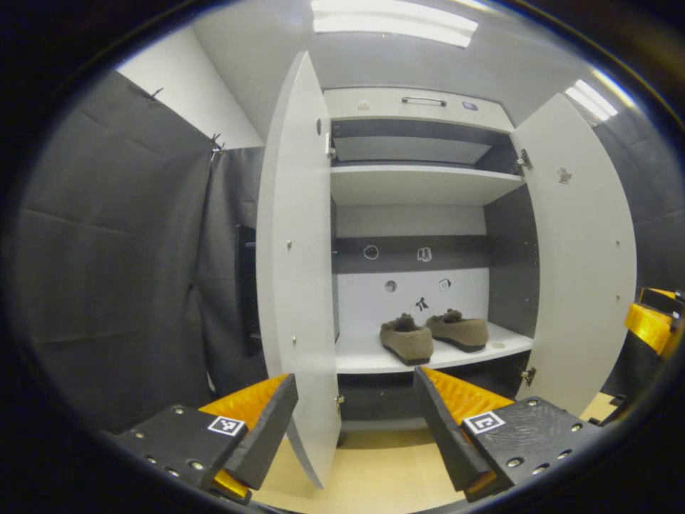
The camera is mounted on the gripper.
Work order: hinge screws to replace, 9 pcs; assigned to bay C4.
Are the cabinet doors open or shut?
The cabinet doors are open.
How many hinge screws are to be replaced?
9 pcs
Depth estimate for the surface at (482,400), please. In millimeters, please. Digits only.
81
Tell me the distance from the viewpoint to the surface at (285,308). In millimeters, please. Digits only.
191
Which of the surface at (313,117) and the tall white wooden shoe cabinet at pixel (418,185) is at the front, depth-wise?
surface at (313,117)
Give me the depth of the surface at (195,331). In millimeters, please. Digits only.
939
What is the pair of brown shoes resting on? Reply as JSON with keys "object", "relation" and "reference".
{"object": "pair of brown shoes", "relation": "on", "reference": "white cabinet shelf"}
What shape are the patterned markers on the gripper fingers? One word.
Square
